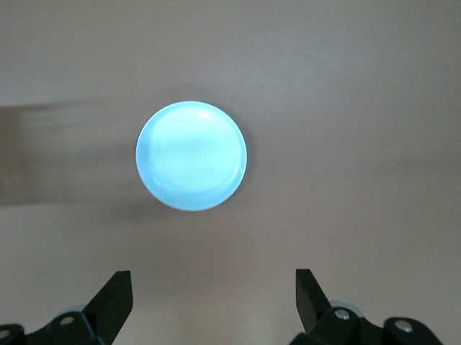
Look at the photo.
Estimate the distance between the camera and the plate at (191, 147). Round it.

47 centimeters

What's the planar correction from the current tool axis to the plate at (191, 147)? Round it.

Left by 6 centimeters and up by 7 centimeters

